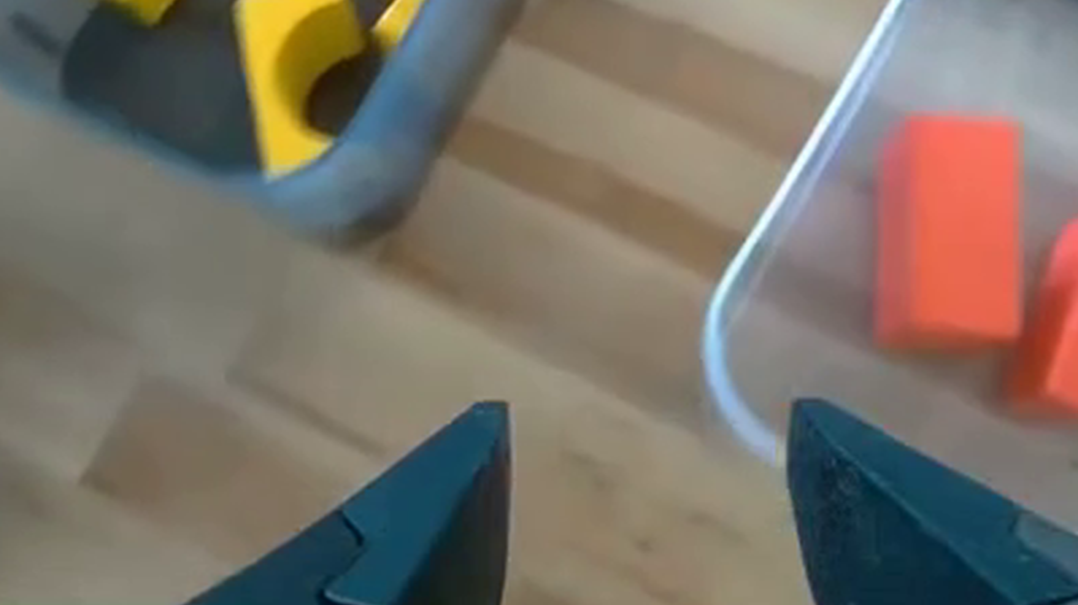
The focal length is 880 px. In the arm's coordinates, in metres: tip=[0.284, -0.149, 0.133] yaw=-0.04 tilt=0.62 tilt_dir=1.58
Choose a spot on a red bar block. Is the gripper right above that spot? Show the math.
Red bar block: at (952, 152)
Where the gripper would land: (632, 481)
Gap right in the picture: about 0.087 m
Gap up in the picture: about 0.086 m
Picture right, in the arm's axes = (cos(yaw), sin(yaw)) = (cos(-0.04), sin(-0.04)) = (0.999, -0.040)
Picture up, in the arm's axes = (-sin(yaw), cos(yaw)) = (0.040, 0.999)
Move = gap right * picture right + gap up * picture up = 0.087 * (0.999, -0.040) + 0.086 * (0.040, 0.999) = (0.090, 0.082) m
New position = tip + move = (0.284, -0.149) + (0.090, 0.082) = (0.374, -0.067) m
Distance to move = sqrt(0.090^2 + 0.082^2) = 0.122 m
Lined up (within 0.02 m)? 0.122 >= 0.02, so no
